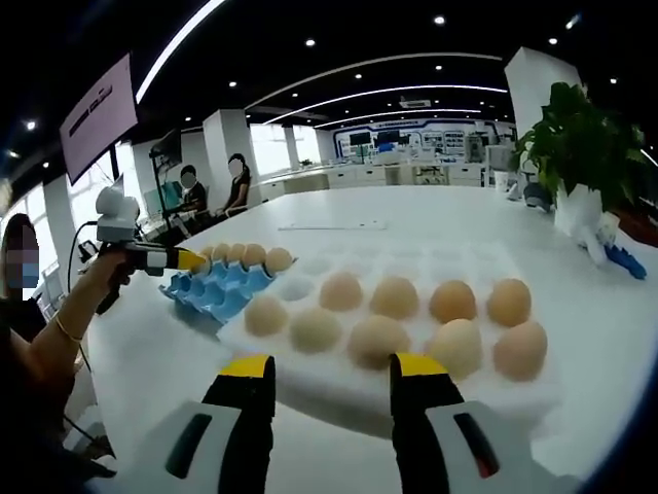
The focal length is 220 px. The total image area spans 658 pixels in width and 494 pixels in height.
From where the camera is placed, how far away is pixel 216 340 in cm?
21.6

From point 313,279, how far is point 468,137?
347.3 centimetres

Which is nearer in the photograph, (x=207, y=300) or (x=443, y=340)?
(x=443, y=340)

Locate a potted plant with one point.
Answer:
[576, 143]

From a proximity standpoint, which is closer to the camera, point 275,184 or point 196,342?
point 196,342

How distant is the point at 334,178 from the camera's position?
9.240 ft

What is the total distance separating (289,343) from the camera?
160 mm

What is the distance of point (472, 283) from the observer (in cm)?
18.8

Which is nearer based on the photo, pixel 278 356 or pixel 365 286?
pixel 278 356

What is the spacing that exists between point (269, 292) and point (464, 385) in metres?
0.206

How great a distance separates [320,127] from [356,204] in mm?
6385

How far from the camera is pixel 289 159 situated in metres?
5.856

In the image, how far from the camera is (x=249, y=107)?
380.0 cm

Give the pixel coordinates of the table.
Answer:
(432, 211)

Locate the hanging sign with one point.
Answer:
[98,115]

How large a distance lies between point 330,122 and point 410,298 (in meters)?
7.067

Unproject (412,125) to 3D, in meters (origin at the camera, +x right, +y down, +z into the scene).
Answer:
(2.475, -4.026, 5.494)

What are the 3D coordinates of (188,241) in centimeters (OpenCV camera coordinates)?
(-55.8, -5.5, 70.7)

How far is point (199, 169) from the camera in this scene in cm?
414.2

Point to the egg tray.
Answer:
(221, 288)

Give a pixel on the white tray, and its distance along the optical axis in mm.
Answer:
(339, 386), 123 mm

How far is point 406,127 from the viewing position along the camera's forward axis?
5.587 metres
